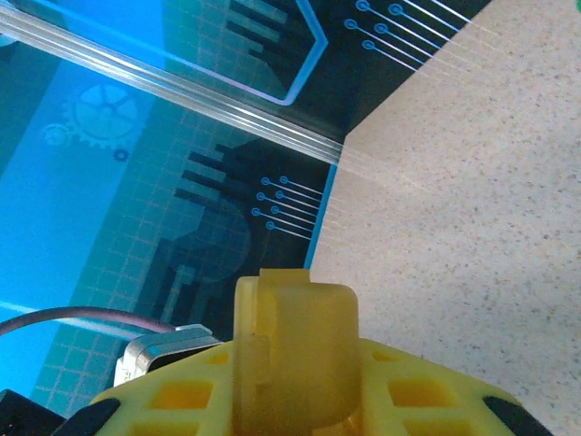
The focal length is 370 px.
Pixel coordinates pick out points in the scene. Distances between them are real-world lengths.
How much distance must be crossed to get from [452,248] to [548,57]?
18.0 centimetres

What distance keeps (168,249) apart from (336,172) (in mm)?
379

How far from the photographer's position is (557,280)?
231 millimetres

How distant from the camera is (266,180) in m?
0.817

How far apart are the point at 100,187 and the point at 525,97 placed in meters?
0.705

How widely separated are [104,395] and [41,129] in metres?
0.809

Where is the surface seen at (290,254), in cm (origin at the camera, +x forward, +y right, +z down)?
(80.1, 0.1, 8.0)

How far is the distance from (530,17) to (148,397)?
43.9cm

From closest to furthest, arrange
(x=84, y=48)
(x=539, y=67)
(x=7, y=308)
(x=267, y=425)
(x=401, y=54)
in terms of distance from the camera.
(x=267, y=425) → (x=539, y=67) → (x=401, y=54) → (x=7, y=308) → (x=84, y=48)

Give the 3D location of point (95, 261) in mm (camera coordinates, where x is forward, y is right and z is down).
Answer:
(688, -368, 83)

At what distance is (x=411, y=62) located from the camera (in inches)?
21.55

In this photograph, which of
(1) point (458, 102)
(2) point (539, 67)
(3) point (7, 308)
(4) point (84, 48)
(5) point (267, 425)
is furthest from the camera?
(4) point (84, 48)

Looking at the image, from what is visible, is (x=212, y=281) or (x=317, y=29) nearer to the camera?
(x=317, y=29)

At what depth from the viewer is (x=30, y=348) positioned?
631 mm

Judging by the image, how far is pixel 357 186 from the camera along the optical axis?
0.633 meters

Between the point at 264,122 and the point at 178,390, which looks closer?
the point at 178,390

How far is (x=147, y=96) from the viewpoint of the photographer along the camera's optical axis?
0.777m

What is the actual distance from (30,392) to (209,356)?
73.8cm

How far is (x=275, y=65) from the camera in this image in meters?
0.654

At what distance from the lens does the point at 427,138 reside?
1.494 feet

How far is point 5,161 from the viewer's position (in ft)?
2.227

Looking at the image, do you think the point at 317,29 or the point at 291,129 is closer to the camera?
the point at 317,29

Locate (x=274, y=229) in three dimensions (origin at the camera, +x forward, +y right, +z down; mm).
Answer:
(800, -36, 25)
